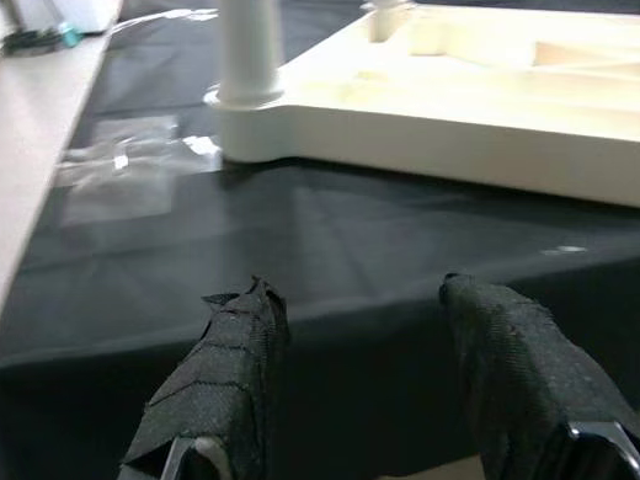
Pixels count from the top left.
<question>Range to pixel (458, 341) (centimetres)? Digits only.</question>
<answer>9.3</answer>
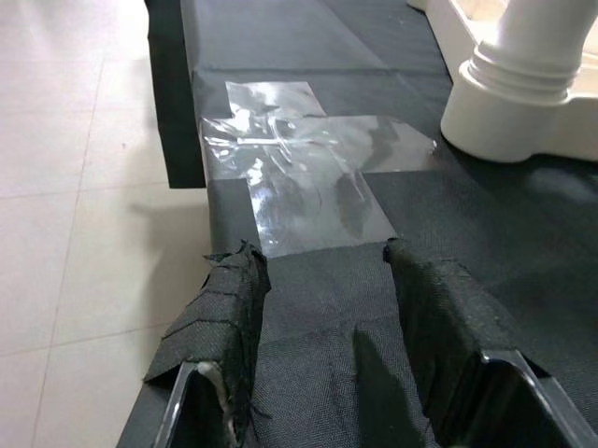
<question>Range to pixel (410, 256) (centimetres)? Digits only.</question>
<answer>9.0</answer>
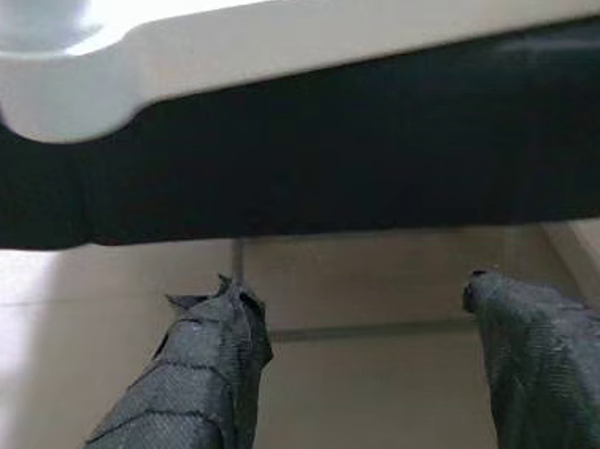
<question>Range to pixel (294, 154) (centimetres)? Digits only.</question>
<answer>31.9</answer>
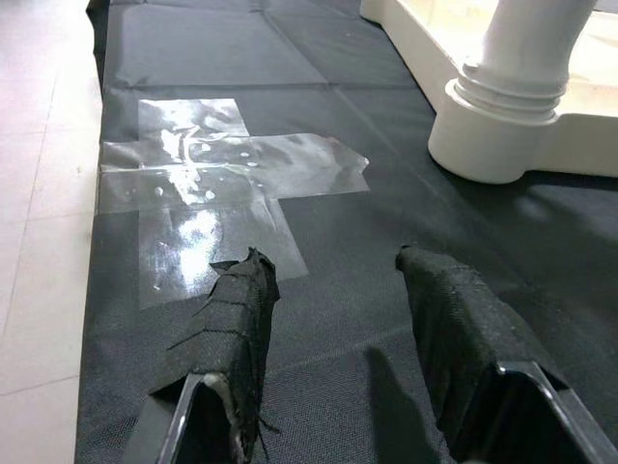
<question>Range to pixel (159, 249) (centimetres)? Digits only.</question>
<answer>13.7</answer>
